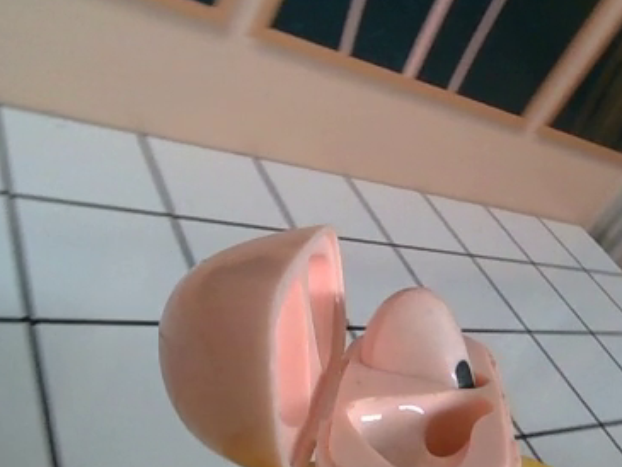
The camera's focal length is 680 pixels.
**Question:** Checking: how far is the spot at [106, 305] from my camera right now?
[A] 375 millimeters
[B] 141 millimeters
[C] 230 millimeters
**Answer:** A

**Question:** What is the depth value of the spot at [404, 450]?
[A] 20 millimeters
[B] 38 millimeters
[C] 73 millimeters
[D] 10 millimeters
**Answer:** C

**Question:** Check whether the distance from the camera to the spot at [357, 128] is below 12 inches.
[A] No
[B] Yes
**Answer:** A

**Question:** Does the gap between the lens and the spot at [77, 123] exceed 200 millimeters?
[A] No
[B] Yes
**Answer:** B

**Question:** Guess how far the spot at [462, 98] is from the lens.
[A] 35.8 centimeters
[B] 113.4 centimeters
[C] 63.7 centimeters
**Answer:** C

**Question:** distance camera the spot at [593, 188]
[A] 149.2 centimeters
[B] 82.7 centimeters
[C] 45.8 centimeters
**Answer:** B

